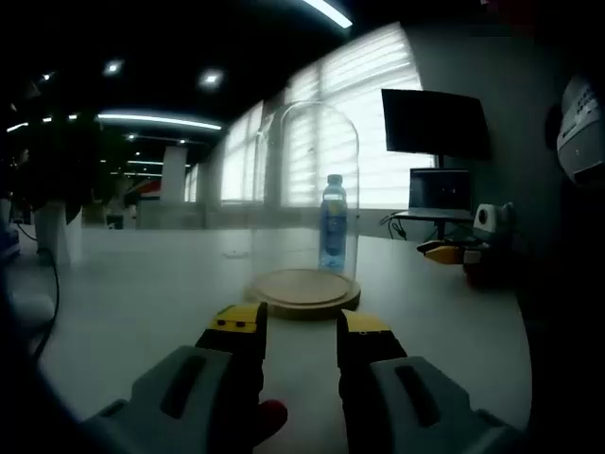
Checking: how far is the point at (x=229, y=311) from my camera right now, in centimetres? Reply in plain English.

The camera is separated from the point at (x=229, y=311) by 10 cm.

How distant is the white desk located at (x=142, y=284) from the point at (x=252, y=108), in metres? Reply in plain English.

The direct distance between the point at (x=252, y=108) and the white desk located at (x=142, y=284) works out to 3.87 m.

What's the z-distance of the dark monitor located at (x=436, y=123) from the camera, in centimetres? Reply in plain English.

Measured from the camera, the dark monitor located at (x=436, y=123) is 80 cm away.

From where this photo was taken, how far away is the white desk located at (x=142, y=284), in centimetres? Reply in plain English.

From the lens, the white desk located at (x=142, y=284) is about 24 cm away.

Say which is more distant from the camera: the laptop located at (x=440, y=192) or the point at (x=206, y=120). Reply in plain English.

Depth comparison of the laptop located at (x=440, y=192) and the point at (x=206, y=120): the farther is the point at (x=206, y=120).

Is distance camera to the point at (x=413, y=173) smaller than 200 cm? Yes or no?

Yes

